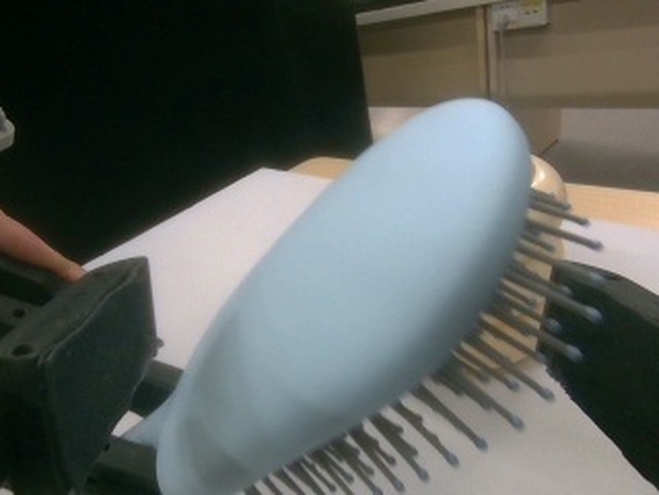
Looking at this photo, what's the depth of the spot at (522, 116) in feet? 5.5
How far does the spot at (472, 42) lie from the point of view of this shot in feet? 5.3
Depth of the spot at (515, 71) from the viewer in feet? 5.2
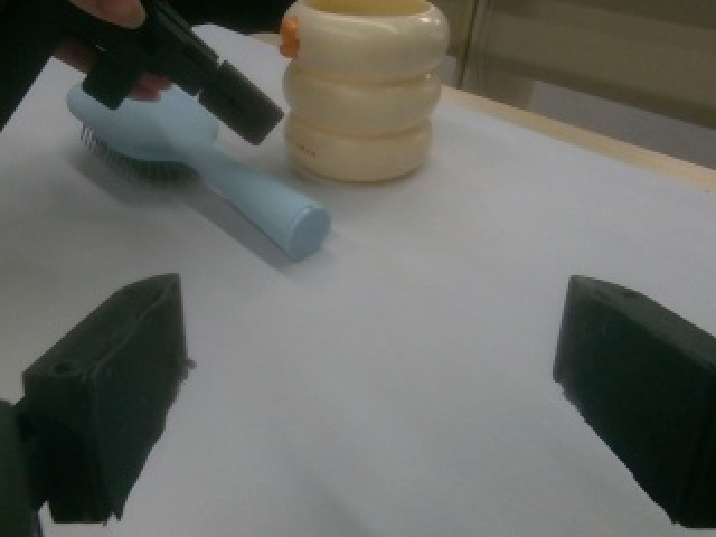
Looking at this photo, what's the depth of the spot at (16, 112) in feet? 1.2
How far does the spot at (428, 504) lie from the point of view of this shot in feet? 0.5
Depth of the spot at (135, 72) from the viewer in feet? 0.7
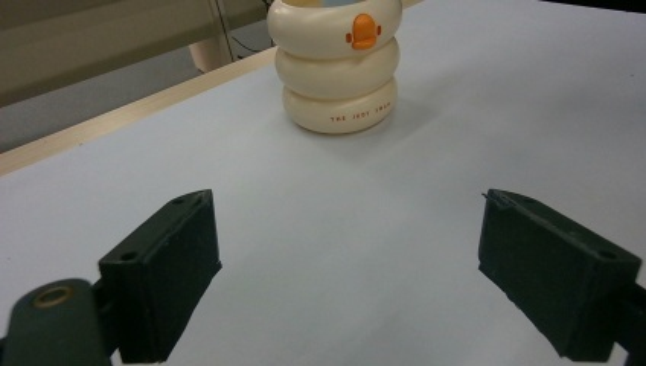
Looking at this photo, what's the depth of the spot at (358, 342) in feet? 0.5
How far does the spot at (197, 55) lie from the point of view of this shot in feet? 6.4
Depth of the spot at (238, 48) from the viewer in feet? 5.4
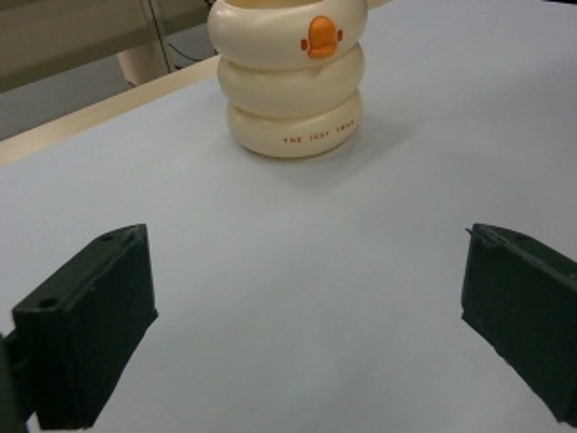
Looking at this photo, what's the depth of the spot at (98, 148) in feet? 1.0
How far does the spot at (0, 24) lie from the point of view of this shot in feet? 4.1
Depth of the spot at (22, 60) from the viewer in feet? 4.4
